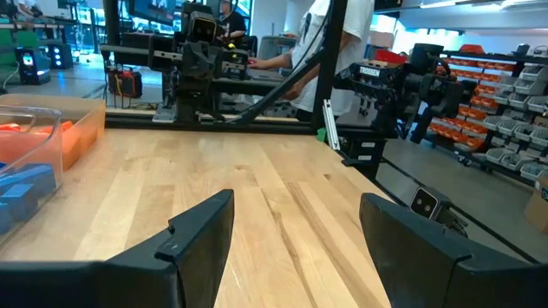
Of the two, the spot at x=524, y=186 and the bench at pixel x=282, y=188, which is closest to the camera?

The bench at pixel x=282, y=188

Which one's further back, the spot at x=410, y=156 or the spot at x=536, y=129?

The spot at x=410, y=156

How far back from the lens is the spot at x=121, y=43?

112.9 cm

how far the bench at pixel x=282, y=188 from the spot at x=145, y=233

22.8 cm

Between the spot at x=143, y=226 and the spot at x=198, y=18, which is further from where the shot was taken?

The spot at x=198, y=18

